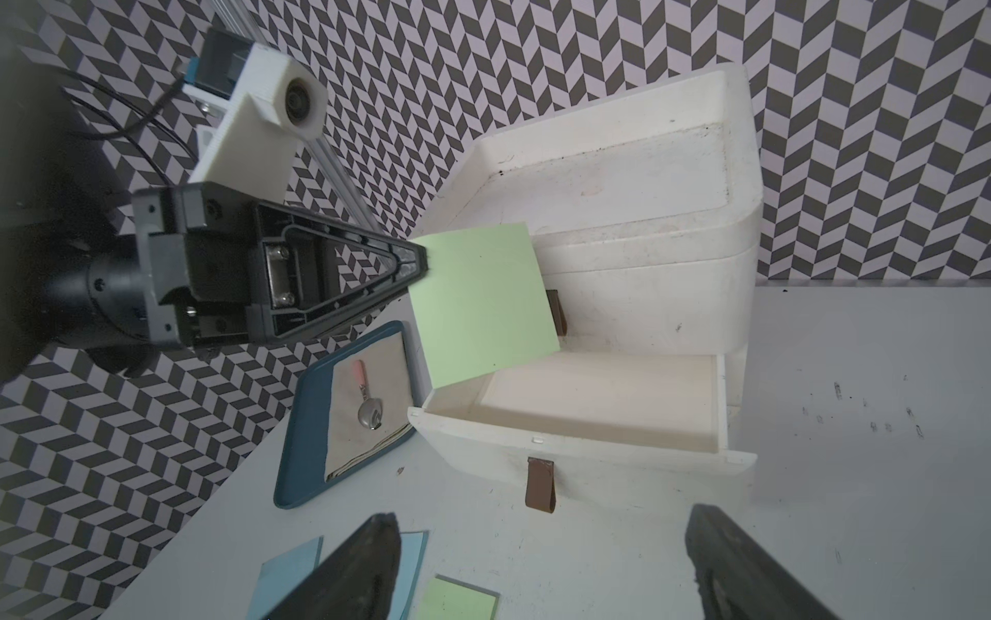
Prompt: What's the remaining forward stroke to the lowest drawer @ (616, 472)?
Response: 0.099 m more.

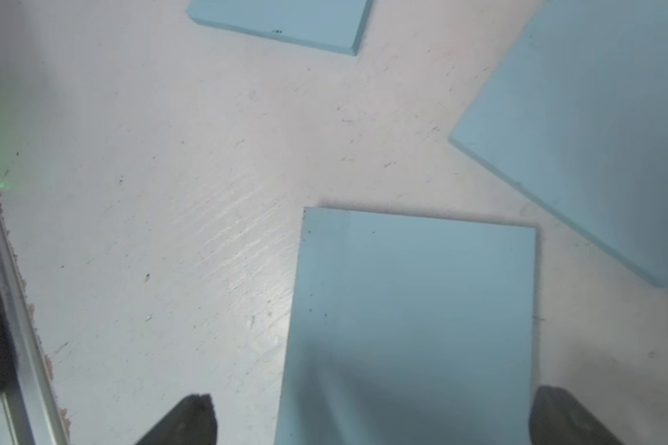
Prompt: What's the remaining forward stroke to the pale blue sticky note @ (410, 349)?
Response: 0.028 m more.

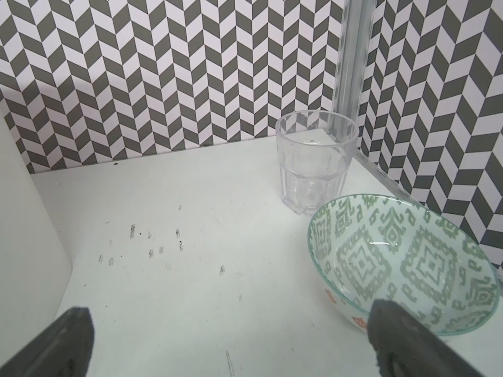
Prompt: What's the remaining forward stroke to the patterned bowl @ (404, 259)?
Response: 0.113 m more.

